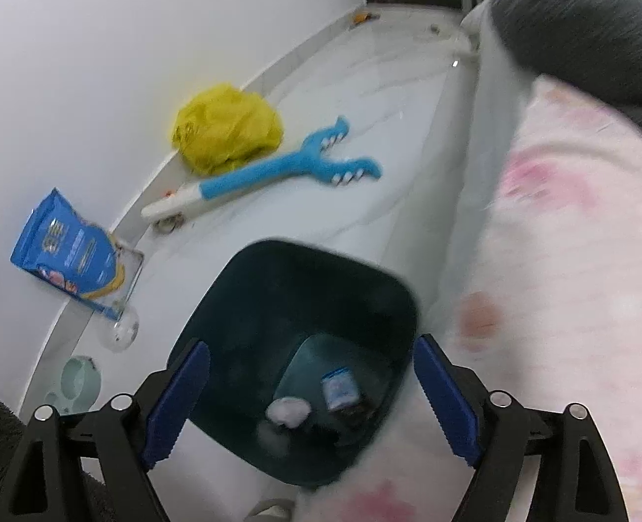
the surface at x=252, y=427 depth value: 43.2 cm
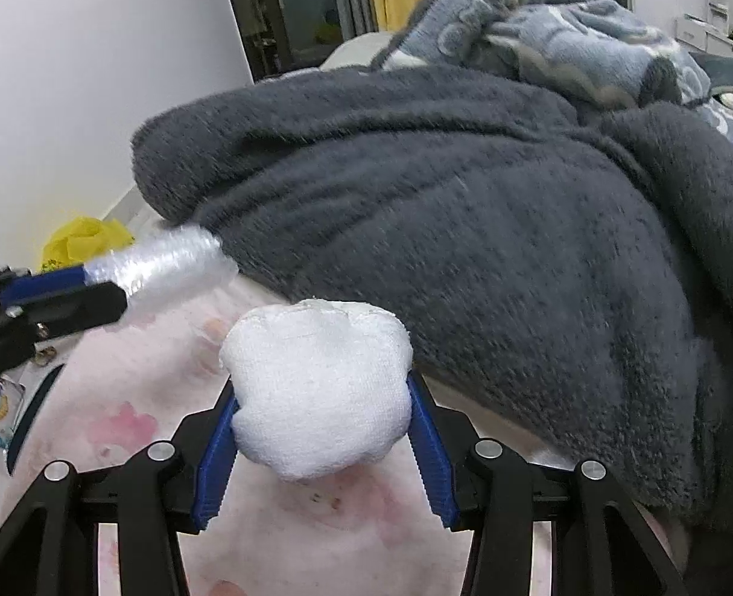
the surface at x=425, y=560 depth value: 13.9 cm
